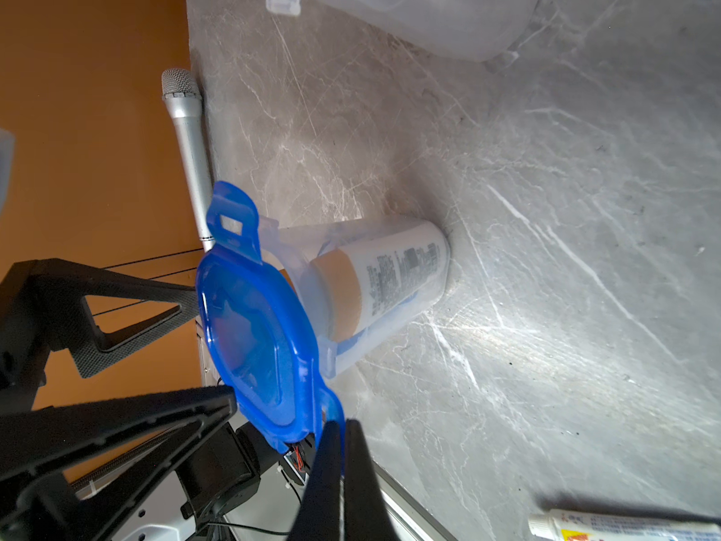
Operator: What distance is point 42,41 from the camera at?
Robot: 36.9 cm
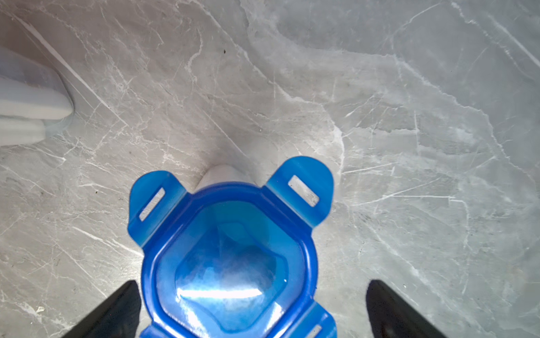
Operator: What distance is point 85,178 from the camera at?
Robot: 22.6 cm
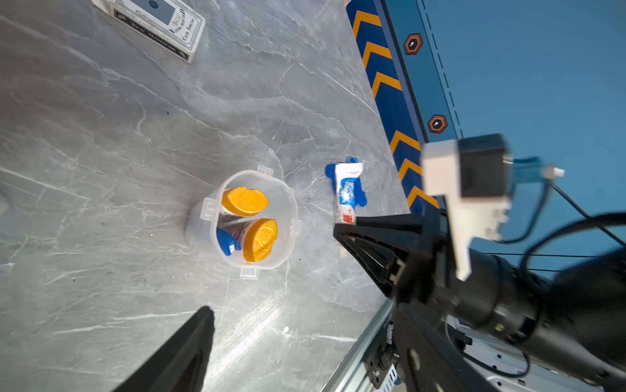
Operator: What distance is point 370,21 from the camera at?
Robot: 58.9 cm
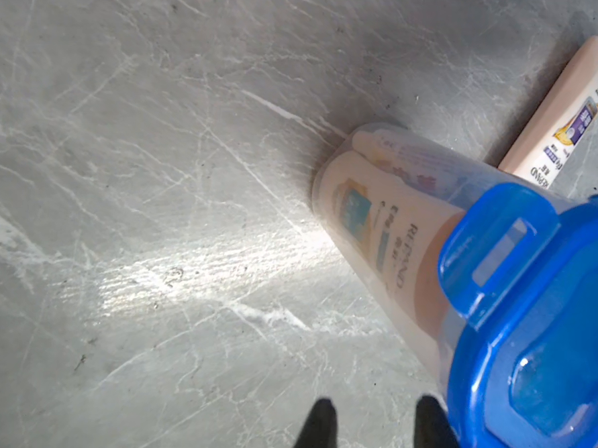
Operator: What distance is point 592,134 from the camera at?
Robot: 29.7 cm
